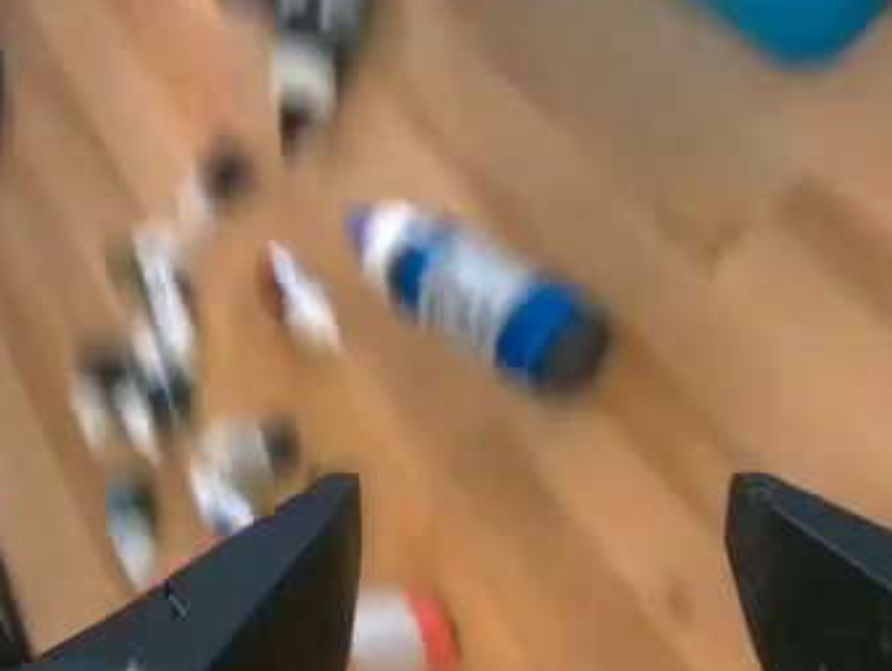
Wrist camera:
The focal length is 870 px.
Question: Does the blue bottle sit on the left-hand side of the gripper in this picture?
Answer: yes

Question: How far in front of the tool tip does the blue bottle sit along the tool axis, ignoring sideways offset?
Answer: around 183mm

